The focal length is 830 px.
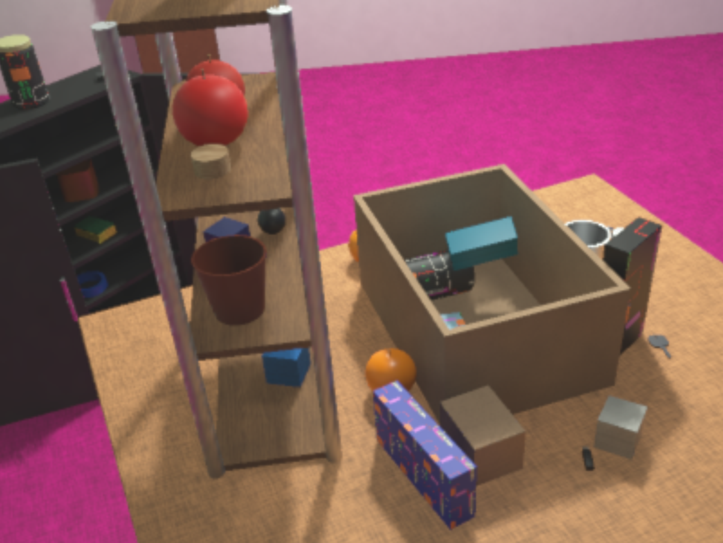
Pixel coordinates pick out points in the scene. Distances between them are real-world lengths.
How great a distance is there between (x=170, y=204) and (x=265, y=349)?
20.8 cm

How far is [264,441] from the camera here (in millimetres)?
1108

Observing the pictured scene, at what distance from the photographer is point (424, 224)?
1.377 metres

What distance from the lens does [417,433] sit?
0.991m

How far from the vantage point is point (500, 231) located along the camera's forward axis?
1269mm

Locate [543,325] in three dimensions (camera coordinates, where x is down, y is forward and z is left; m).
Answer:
(0.069, 1.059, -0.233)

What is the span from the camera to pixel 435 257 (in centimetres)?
133.0

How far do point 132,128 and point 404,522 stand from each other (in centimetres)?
54.7

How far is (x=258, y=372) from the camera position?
4.019 feet

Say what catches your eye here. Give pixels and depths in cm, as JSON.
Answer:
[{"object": "cup", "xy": [237, 289], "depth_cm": 97.0}, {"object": "block", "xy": [287, 367], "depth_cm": 117.4}]

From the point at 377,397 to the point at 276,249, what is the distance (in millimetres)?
251

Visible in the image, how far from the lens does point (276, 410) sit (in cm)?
115.5

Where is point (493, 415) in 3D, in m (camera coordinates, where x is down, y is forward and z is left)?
(0.182, 1.038, -0.166)

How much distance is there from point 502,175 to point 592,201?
1.017ft

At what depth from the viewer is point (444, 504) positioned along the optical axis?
96.7 centimetres
